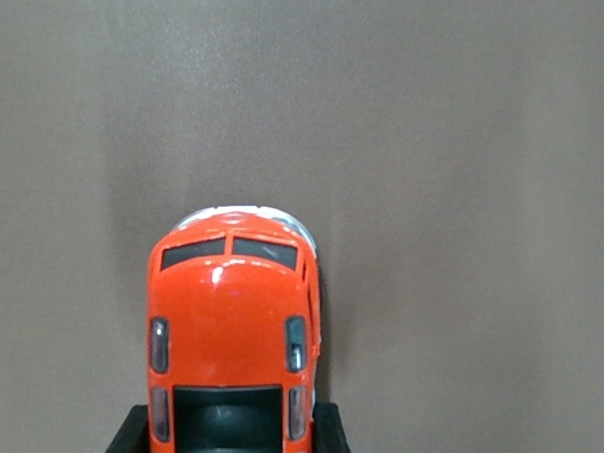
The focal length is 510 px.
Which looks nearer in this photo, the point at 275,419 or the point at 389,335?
the point at 275,419

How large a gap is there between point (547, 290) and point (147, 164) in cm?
14.4

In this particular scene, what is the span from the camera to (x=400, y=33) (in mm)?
171

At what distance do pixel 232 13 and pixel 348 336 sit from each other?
0.382 feet

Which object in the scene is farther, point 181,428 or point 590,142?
point 590,142

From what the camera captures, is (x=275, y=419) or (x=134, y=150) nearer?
(x=275, y=419)

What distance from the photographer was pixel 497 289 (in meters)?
0.177

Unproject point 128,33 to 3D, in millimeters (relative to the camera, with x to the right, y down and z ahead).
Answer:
(-59, -65, 167)

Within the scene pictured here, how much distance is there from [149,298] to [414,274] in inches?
3.65

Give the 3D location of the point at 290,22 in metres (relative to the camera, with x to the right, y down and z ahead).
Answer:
(-0.004, -0.068, 0.169)

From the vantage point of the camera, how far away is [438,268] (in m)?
0.176

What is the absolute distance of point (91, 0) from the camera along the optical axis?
166 mm

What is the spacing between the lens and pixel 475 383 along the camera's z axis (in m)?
0.179

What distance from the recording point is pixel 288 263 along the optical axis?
127mm

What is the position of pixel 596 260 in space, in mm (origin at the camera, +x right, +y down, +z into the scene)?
(100, 12, 178)

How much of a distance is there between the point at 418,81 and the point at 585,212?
0.237ft

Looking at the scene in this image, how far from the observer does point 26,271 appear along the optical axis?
17.0cm

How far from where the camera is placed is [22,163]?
0.551 feet

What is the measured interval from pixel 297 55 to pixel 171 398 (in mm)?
115

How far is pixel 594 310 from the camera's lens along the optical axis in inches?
7.06
